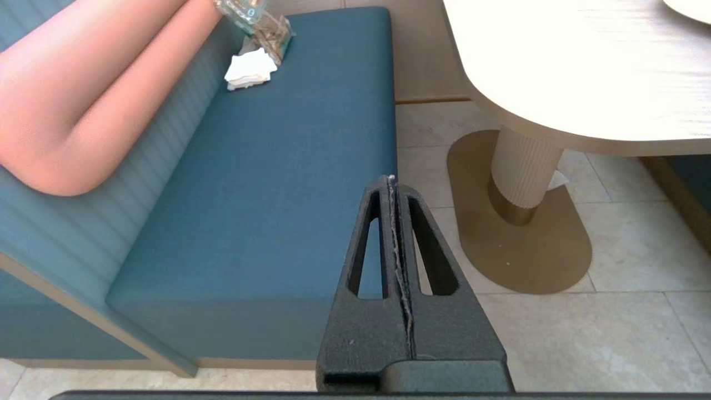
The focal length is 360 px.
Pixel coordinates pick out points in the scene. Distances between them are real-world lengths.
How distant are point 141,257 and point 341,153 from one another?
0.45 meters

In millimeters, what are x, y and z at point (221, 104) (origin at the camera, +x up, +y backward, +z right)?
(282, -1001, -377)

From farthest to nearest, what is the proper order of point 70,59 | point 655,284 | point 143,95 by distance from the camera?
point 655,284, point 143,95, point 70,59

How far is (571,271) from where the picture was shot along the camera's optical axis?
3.572 feet

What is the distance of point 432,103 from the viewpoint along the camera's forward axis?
1.71 meters

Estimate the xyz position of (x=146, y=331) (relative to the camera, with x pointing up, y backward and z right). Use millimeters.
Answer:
(-258, -734, -431)

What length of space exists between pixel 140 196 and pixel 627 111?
31.63 inches

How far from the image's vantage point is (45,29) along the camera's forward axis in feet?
1.78

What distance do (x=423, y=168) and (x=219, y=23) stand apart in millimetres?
861

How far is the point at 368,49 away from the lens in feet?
3.67

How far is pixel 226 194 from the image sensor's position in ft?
2.48

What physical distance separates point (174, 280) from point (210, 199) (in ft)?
0.63

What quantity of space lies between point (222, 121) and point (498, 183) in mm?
859

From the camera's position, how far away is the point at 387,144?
0.82m

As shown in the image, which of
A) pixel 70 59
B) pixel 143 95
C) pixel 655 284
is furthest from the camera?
pixel 655 284

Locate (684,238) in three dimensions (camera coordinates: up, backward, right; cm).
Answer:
(-10.4, -113.8, 103.7)

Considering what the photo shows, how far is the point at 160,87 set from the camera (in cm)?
73.1

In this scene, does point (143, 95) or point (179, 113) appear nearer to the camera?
point (143, 95)

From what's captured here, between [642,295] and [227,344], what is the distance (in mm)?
1130

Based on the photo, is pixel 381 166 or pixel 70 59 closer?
pixel 70 59

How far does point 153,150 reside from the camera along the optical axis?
2.543ft

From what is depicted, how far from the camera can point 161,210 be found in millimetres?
747

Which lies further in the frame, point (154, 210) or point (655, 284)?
point (655, 284)
